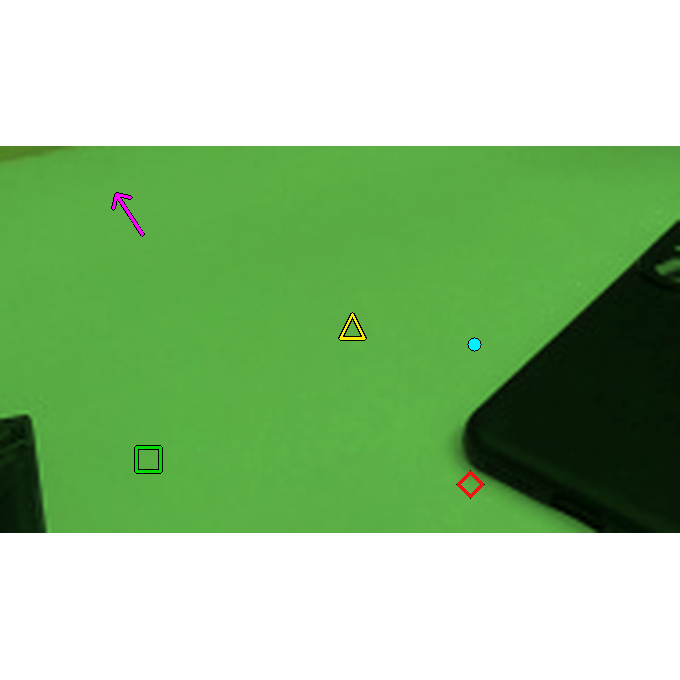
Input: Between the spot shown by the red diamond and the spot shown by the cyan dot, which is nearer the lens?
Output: The spot shown by the red diamond
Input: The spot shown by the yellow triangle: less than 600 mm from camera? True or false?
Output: True
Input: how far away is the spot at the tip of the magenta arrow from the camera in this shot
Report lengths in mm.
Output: 348 mm
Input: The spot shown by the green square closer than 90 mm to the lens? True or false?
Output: False
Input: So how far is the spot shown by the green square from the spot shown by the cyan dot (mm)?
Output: 110 mm
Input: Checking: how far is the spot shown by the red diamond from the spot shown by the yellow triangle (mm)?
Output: 79 mm
